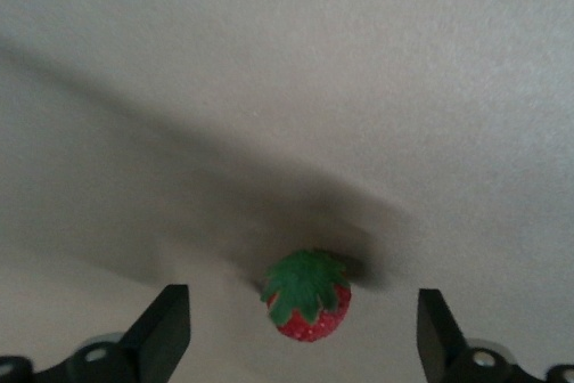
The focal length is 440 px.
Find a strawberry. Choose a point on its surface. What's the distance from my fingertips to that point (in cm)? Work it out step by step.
Where the fingertips would meet: at (303, 317), depth ≈ 16.4 cm
Strawberry: at (306, 293), depth ≈ 14.8 cm
Ahead = object depth - fingertip depth = 14.8 - 16.4 = -1.6 cm
Right of the fingertips ≈ 0.2 cm
Down from the fingertips ≈ -1.5 cm
Total distance = √(ahead² + right² + down²) = √((-1.6)² + 0.2² + (-1.5)²) = 2.2 cm
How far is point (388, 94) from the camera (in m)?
0.148
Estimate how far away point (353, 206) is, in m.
0.159
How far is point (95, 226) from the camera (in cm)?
15.9
